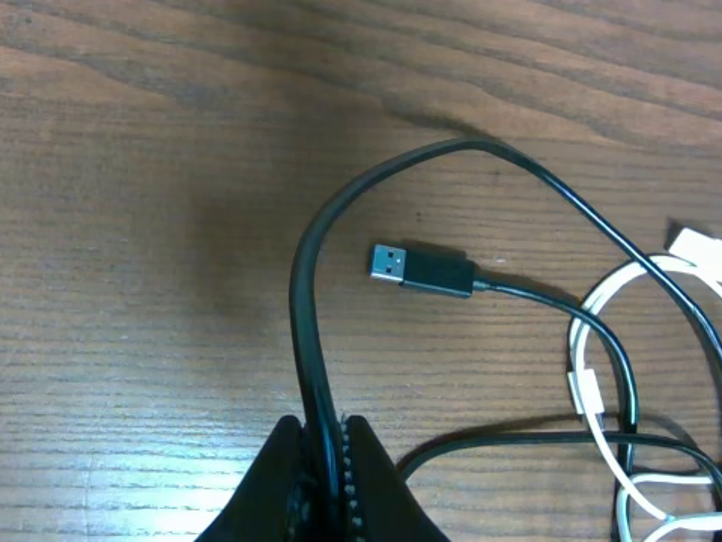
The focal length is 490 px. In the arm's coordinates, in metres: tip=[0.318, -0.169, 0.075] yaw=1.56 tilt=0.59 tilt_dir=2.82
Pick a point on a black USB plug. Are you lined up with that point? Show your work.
Black USB plug: pixel (435, 273)
Going straight down, the gripper lands at: (274, 386)
Error right in the picture: about 0.060 m
Error up in the picture: about 0.042 m
Picture right, in the arm's axes = (cos(yaw), sin(yaw)) = (cos(1.56), sin(1.56)) = (0.011, 1.000)
Picture up, in the arm's axes = (-sin(yaw), cos(yaw)) = (-1.000, 0.011)
Move = error right * picture right + error up * picture up = 0.060 * (0.011, 1.000) + 0.042 * (-1.000, 0.011) = (-0.041, 0.060) m
New position = tip + move = (0.318, -0.169) + (-0.041, 0.060) = (0.277, -0.109) m
Length of the move = sqrt((-0.041)^2 + 0.060^2) = 0.073 m
Lined up (within 0.02 m)? 0.073 >= 0.02, so no
